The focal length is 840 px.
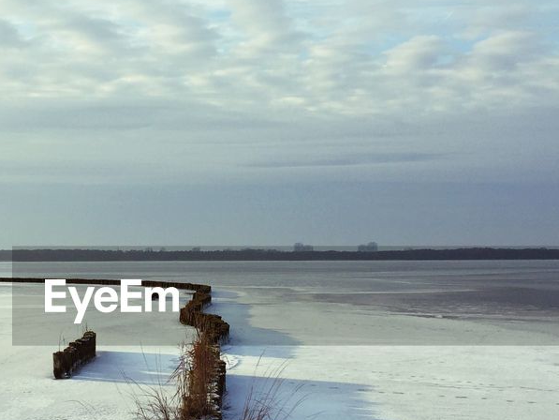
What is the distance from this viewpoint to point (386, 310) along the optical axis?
20.0m

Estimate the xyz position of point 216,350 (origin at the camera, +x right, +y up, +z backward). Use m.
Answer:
(-0.63, -1.42, -8.45)

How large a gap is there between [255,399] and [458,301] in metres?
17.2

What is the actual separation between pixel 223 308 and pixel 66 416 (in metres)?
13.2

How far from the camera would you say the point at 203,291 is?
22.3m

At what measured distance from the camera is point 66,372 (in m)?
8.55

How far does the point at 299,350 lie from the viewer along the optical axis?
11.7 meters

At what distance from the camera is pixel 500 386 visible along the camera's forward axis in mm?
8838

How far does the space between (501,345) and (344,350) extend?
8.37 ft

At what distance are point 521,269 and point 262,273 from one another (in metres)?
22.5

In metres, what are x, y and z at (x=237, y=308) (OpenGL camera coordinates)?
(-1.01, -2.36, -20.07)

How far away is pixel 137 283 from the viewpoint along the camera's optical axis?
31.0 meters

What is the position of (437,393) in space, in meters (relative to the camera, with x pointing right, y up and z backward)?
(1.55, -1.81, -8.39)

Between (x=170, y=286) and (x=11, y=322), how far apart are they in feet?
40.2

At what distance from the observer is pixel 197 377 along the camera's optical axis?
690 cm

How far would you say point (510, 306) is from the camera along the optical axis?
875 inches

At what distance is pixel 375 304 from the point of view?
22540 mm
